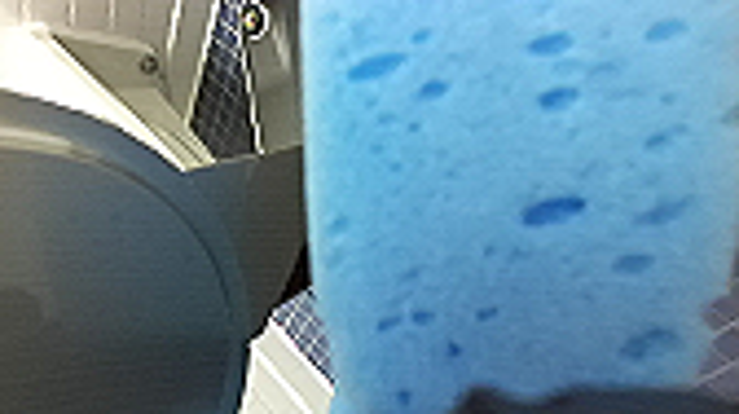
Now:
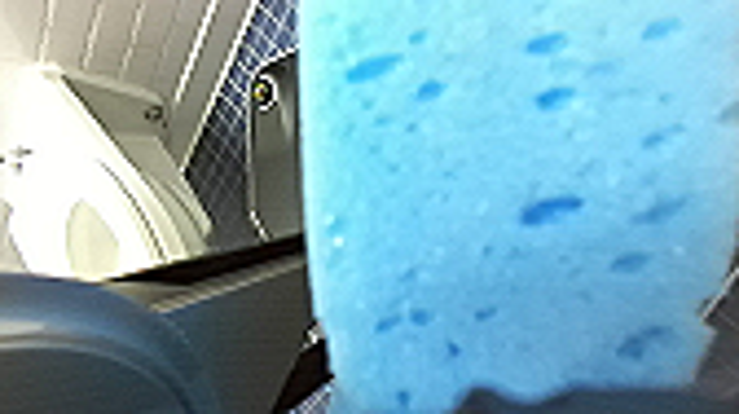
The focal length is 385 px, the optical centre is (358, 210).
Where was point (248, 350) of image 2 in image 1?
[264, 215]
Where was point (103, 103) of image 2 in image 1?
[98, 60]
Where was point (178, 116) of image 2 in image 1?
[173, 67]
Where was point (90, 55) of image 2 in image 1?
[73, 10]
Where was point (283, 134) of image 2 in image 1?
[280, 63]
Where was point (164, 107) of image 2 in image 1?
[159, 58]
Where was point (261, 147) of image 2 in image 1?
[260, 78]
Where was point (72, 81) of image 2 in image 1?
[63, 41]
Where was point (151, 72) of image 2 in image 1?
[139, 21]
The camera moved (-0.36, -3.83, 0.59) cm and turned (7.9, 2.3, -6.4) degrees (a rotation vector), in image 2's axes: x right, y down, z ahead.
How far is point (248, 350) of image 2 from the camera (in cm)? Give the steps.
Same point in image 1: (264, 215)
Lens distortion: small
Without the rotation = (264, 215) rotated by (-7.9, -2.3, 6.4) degrees = (244, 257)
Disparity in y = 257 − 350 = -93 px
Pixels from centre = 257 − 210 = 47 px
Depth = (focal length × move down − pixels from centre × move ahead) / disparity = (385 × (-3.83) − 47 × 0.59) / (-93) = (-1474.55 − 27.73) / (-93) = -1502.28 / (-93) = 16.2 cm
